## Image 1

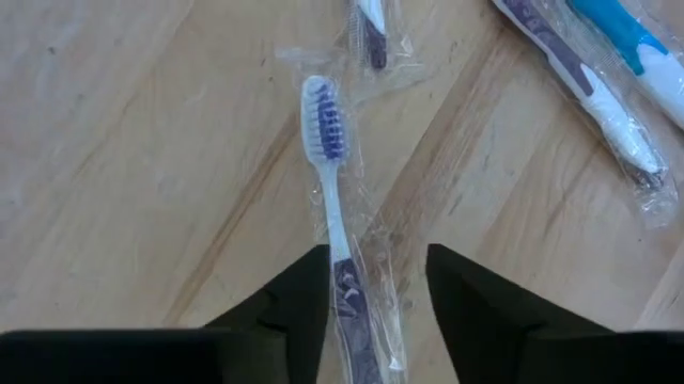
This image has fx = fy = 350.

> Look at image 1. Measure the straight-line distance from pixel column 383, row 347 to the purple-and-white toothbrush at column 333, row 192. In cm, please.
6.5 cm
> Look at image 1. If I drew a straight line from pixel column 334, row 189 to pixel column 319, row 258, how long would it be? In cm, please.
3.9 cm
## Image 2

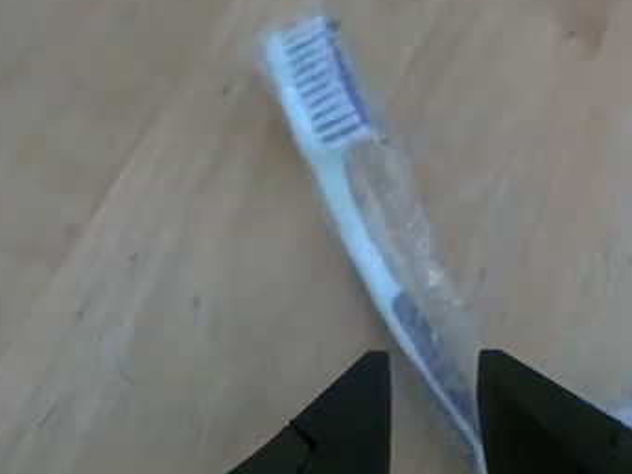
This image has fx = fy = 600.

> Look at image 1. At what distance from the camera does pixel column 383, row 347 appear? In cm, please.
13.6 cm
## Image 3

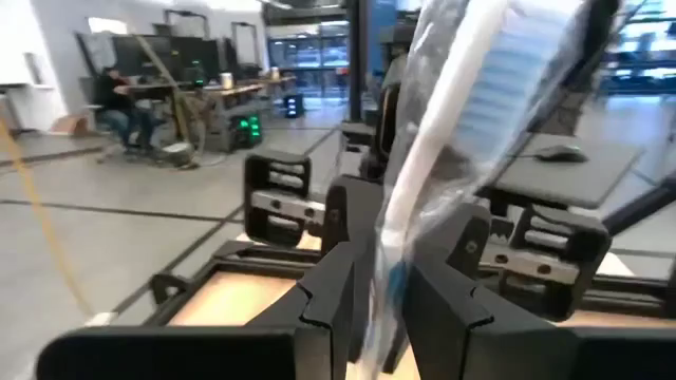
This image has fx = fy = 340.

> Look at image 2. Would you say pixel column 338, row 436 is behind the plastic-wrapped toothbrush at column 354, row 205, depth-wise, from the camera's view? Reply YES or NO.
NO
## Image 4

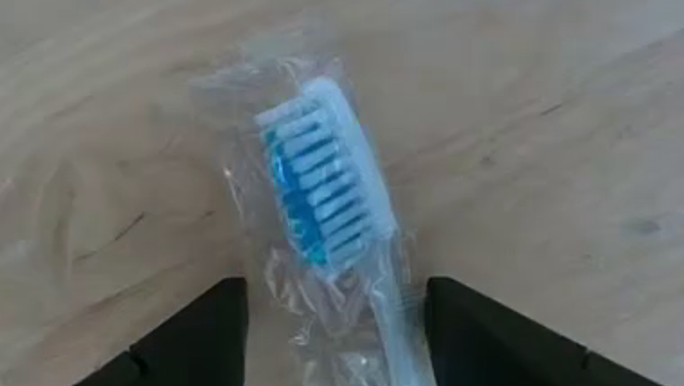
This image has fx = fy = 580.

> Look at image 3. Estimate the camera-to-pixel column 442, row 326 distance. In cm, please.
7.0 cm
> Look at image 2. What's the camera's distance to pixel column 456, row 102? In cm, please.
15.1 cm
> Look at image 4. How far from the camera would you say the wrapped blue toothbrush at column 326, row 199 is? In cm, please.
9.4 cm
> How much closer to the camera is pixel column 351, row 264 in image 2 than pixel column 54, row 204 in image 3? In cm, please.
293.8 cm
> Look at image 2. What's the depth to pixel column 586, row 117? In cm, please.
15.6 cm
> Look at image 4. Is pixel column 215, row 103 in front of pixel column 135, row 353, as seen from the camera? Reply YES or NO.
NO
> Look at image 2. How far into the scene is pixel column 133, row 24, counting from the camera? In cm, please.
14.2 cm
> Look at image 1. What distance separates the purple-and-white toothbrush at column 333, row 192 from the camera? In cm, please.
12.7 cm
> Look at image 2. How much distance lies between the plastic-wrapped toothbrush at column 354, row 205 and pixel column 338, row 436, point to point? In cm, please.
7.3 cm
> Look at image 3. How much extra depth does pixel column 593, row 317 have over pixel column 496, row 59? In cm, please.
41.7 cm
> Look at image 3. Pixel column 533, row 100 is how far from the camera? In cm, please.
6.2 cm
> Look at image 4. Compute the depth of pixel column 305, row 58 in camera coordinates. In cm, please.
9.6 cm
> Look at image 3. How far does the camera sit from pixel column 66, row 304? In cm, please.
179.8 cm
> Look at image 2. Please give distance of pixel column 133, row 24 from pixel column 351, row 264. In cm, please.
7.3 cm
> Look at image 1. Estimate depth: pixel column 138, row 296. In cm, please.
11.7 cm
